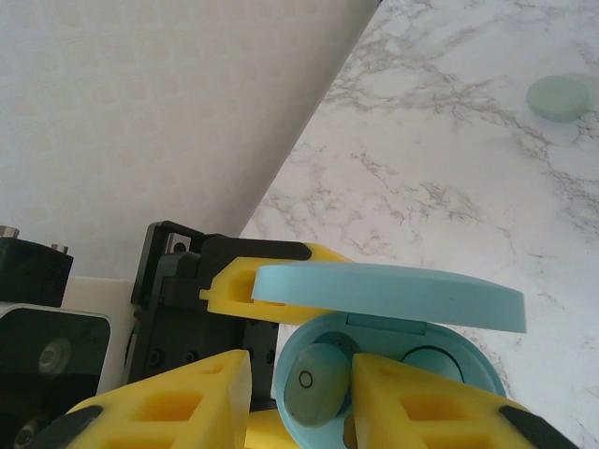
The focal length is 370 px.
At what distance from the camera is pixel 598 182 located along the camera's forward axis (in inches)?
14.27

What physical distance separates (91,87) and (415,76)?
474 mm

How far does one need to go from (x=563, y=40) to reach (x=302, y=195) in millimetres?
402

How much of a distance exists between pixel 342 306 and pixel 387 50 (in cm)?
65.4

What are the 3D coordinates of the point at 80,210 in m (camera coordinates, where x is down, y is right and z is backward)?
(-0.027, -0.341, -0.569)

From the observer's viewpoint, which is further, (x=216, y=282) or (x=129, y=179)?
(x=129, y=179)

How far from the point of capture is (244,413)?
0.087 m

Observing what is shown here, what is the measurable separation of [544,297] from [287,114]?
547mm

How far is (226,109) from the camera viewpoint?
65.2 centimetres

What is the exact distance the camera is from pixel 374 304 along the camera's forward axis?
0.066 m

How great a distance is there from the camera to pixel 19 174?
1.655 ft

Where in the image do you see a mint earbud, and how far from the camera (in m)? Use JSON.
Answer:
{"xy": [314, 383], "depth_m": 0.089}

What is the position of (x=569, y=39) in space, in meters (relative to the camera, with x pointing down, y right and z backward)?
(-0.221, 0.317, -0.431)

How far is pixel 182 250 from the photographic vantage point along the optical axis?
151 millimetres

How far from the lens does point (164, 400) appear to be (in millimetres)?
70

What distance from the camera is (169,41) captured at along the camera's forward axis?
0.553 meters

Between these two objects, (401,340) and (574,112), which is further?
(574,112)

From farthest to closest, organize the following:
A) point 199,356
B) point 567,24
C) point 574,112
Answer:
point 567,24 > point 574,112 > point 199,356
